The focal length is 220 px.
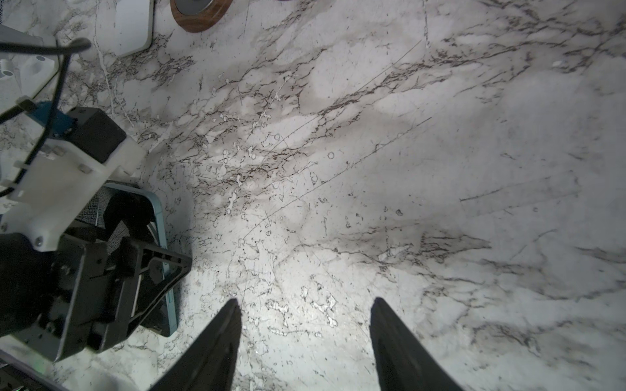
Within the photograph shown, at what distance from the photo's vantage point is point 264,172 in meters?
0.20

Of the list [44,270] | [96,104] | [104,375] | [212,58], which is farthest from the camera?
[96,104]

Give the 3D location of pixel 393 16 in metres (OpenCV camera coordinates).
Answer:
(0.068, -0.122, 0.167)

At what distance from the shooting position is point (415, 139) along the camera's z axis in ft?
0.51

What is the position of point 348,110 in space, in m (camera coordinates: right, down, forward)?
(0.036, -0.058, 0.176)

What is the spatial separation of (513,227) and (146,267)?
25.2 centimetres

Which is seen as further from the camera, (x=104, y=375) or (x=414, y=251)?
(x=104, y=375)

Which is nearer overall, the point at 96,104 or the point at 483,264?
the point at 483,264

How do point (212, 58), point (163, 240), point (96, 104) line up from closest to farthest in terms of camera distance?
point (163, 240) → point (212, 58) → point (96, 104)

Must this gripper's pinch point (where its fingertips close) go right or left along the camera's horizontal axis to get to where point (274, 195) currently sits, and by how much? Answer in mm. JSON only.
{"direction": "left", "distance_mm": 26}

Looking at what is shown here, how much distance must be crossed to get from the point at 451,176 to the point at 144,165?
31.2cm

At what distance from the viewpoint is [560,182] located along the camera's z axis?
0.13 m

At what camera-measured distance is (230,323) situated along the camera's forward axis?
8.1 cm

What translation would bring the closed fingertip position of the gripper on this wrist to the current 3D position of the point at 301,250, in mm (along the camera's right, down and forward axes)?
(-2, -1, 90)

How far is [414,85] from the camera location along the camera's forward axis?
0.16m

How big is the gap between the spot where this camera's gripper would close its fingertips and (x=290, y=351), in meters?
0.12

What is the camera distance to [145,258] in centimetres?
16.9

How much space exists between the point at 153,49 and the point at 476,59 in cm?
33.4

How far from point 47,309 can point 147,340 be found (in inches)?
5.58

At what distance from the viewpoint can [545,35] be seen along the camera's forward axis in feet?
0.44

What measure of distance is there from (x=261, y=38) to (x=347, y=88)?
0.10m

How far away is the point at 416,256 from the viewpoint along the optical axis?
0.15 m

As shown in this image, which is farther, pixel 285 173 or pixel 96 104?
pixel 96 104

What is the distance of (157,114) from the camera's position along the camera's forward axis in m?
0.26

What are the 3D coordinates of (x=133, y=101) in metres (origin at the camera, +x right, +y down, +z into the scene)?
(-0.217, -0.103, 0.278)

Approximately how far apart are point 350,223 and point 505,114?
11.9 centimetres

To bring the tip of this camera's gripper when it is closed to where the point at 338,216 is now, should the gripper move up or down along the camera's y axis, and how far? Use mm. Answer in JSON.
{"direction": "up", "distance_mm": 29}
